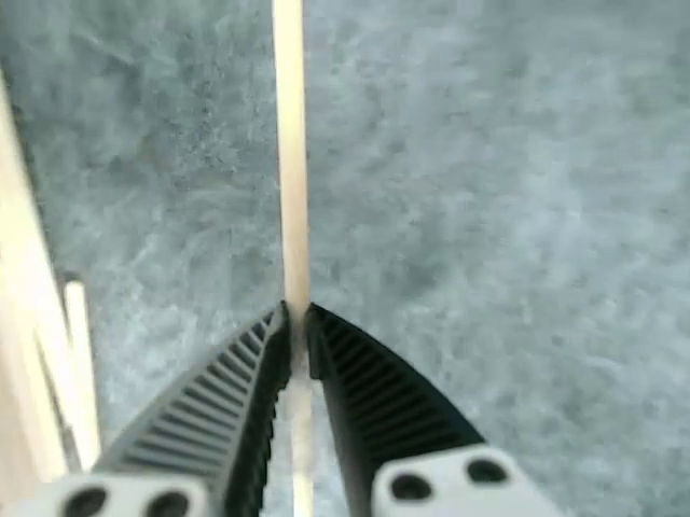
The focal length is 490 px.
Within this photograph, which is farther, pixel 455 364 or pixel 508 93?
pixel 455 364

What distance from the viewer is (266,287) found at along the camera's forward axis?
0.157 metres

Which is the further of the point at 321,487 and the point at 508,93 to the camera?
the point at 321,487

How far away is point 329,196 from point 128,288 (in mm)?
72

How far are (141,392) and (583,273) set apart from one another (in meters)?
0.156

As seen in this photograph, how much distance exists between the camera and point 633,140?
13.4 centimetres

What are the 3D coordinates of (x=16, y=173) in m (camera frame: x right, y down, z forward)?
(-0.094, -0.025, 0.139)

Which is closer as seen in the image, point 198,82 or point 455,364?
point 198,82

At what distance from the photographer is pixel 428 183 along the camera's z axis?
0.140 meters

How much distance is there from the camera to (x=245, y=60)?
0.410 feet

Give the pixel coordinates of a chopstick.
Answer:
(288,162)

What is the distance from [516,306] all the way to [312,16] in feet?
0.349

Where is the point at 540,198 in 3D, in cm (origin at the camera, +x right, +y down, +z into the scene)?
(5.7, -1.9, 14.2)

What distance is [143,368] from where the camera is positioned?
0.563 feet

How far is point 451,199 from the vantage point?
0.468 feet

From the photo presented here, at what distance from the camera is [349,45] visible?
123mm

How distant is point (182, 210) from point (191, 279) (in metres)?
0.024

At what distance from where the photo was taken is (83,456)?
0.627 feet
